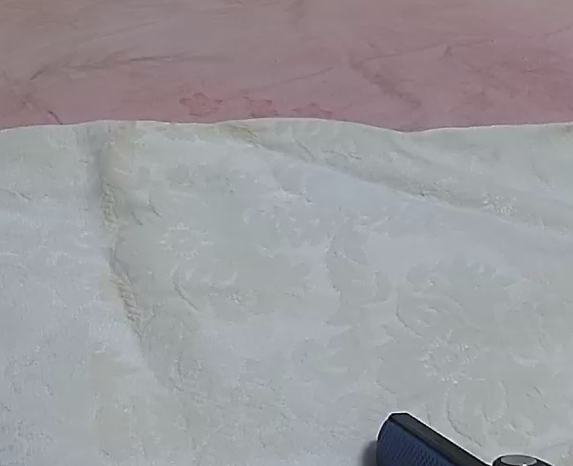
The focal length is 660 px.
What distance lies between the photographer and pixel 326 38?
15.36 inches

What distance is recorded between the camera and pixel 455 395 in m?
0.157

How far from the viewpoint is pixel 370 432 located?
0.146 m

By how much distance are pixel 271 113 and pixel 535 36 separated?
272 mm

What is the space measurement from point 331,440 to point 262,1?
1.242 feet

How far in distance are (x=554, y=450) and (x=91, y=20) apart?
368mm

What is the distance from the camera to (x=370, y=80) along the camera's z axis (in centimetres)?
33.7

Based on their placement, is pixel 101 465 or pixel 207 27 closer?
pixel 101 465

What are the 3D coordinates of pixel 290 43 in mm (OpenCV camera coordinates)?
(4, -112, 379)

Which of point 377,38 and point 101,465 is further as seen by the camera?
point 377,38

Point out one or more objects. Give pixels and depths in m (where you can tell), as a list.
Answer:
- pink bed (184, 44): 0.363 m
- cream pants (184, 310)

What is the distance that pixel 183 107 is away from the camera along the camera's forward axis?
292 mm

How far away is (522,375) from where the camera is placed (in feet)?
0.543

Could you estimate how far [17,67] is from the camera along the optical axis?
32.3cm

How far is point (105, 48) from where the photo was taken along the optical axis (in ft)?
1.154

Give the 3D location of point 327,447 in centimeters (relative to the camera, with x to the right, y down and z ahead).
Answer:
(1.0, 4.7, 14.1)
